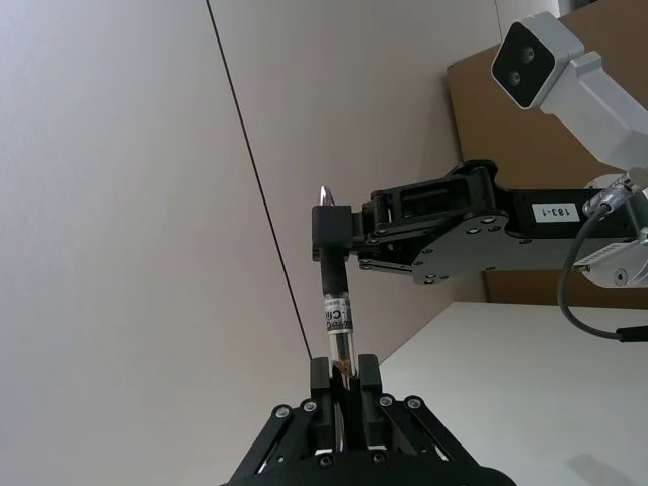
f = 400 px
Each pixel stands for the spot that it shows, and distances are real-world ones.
Pixel (396, 431) from pixel (255, 164), distance?
=> ~445 millimeters
Can you tell me which is farther away, pixel (255, 164) or pixel (318, 133)?
=> I'd go with pixel (318, 133).
I'm wondering how far pixel (568, 159) is from pixel (318, 133).
=> I'd say 497 millimeters.
Which is at a greater distance from the camera, pixel (228, 326) or pixel (14, 314)?
=> My answer is pixel (228, 326).
